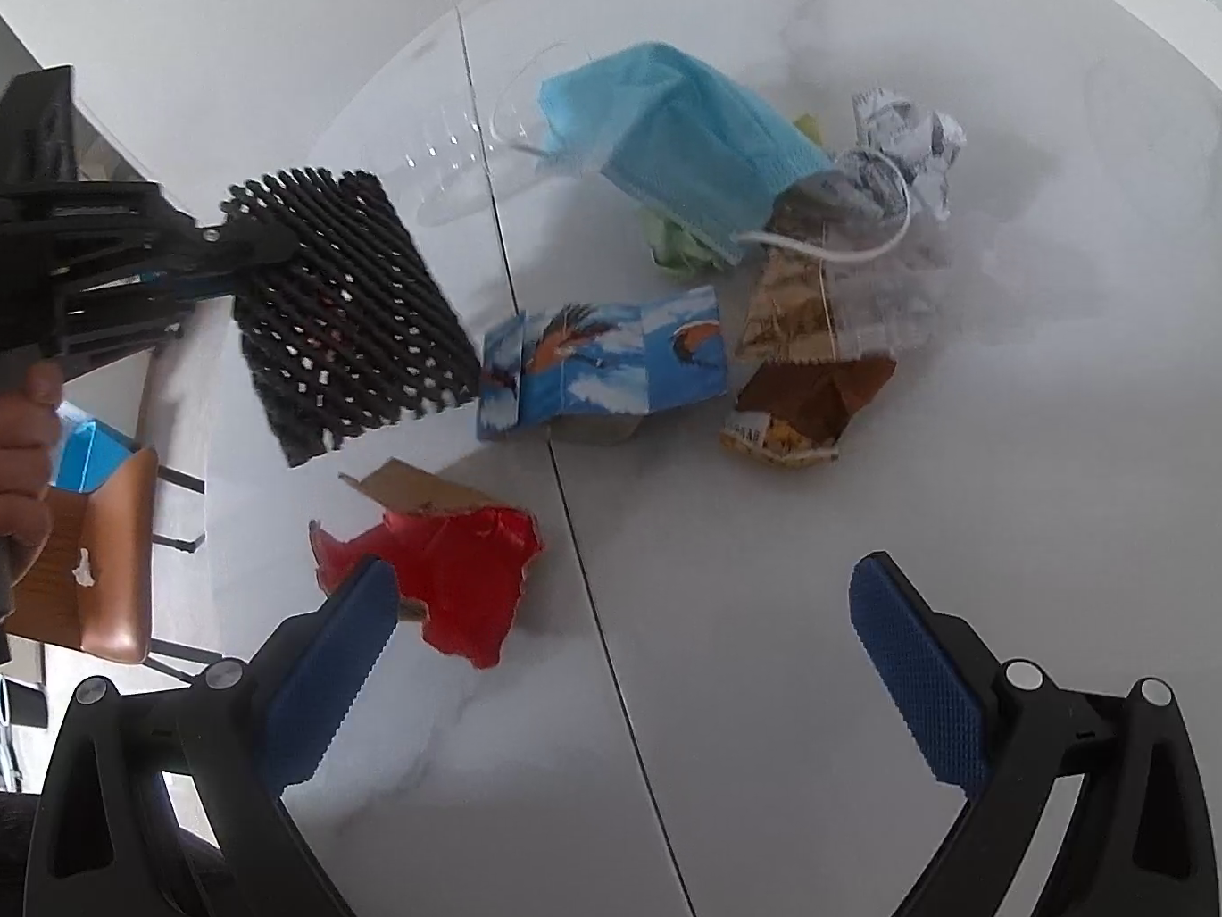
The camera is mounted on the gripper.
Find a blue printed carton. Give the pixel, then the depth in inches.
(607,362), 8.2 inches

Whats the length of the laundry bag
Not visible

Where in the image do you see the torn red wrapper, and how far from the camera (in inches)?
(455,568), 7.0 inches

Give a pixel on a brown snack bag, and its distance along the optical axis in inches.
(812,398), 7.4 inches

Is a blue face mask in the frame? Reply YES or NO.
YES

